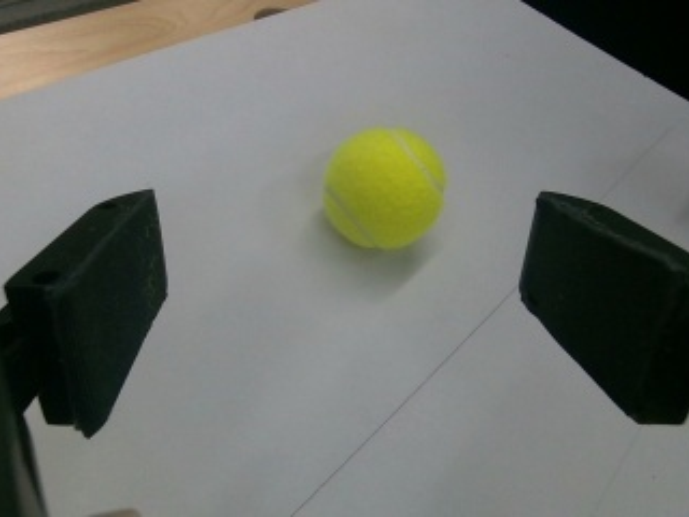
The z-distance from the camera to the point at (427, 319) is 25.9 centimetres.
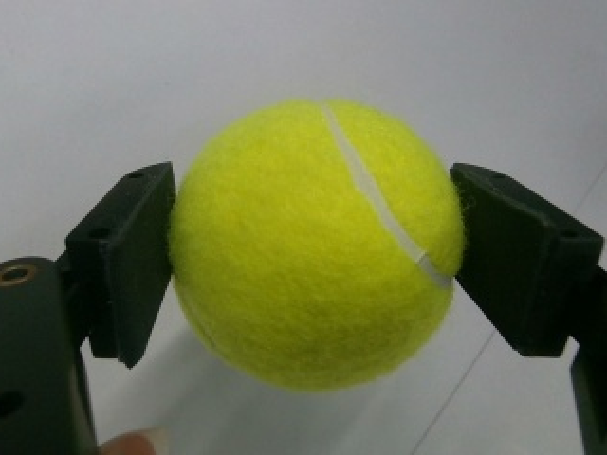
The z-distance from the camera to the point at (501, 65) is 26.2 centimetres.
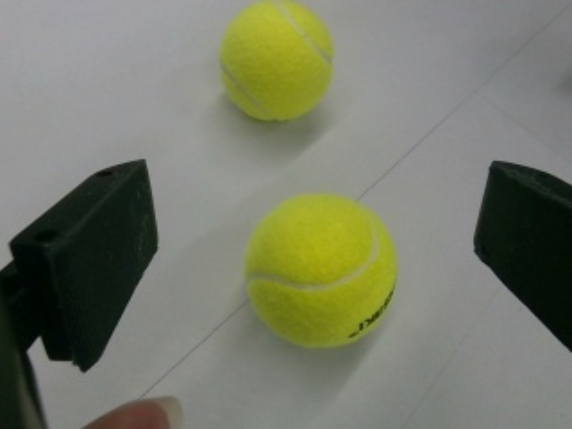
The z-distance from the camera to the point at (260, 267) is 15.3 centimetres.
